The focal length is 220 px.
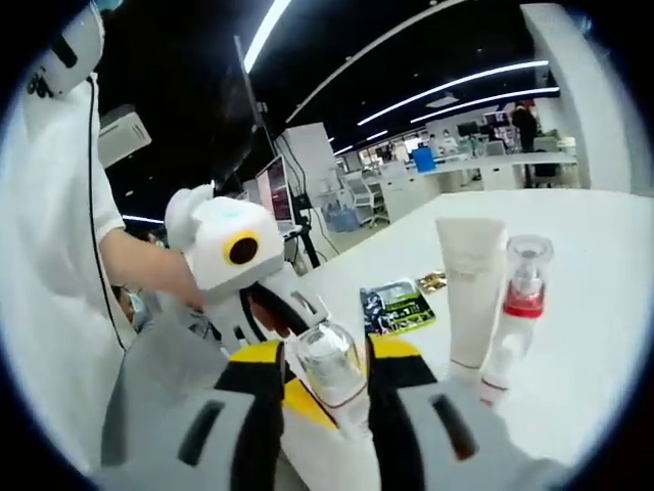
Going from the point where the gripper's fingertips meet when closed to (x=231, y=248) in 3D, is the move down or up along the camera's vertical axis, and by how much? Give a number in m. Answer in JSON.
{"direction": "up", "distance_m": 0.053}

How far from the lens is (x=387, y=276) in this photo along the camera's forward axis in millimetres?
471

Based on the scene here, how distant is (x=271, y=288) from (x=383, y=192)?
3.090 metres

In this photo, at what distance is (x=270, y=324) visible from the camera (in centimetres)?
19.0

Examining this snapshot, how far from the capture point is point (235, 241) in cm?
12.8

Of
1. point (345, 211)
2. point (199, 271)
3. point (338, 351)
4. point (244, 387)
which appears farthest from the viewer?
point (345, 211)

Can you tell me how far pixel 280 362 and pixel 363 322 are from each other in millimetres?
292

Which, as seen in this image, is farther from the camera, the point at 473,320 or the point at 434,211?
the point at 434,211

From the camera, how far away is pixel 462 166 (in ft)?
7.042

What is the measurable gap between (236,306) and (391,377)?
12.4cm

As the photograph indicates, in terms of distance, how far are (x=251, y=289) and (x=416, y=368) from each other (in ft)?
0.456

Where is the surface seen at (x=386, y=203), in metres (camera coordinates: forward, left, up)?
(3.041, -0.908, 0.608)

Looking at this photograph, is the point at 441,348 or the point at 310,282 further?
the point at 310,282

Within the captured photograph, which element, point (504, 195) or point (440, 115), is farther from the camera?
point (440, 115)

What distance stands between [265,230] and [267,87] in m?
3.597

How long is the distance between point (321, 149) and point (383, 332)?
15.658 feet

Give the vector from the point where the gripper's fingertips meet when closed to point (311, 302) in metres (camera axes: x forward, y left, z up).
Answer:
(0.040, 0.023, 0.009)

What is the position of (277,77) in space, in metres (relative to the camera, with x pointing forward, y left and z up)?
(2.416, 0.707, 2.476)

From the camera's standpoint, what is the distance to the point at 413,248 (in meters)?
0.560

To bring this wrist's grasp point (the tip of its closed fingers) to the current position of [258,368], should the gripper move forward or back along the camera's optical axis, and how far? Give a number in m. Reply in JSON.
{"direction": "back", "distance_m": 0.052}

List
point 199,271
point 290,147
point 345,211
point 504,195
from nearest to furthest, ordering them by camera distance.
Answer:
point 199,271
point 504,195
point 345,211
point 290,147

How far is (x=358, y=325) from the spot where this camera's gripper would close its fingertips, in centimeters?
24.1

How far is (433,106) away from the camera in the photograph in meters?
4.154

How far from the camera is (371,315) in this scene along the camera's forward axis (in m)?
0.357

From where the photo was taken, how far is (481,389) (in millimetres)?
143

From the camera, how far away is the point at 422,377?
68 millimetres

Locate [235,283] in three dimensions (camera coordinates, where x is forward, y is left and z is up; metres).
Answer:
(0.148, 0.066, -0.029)
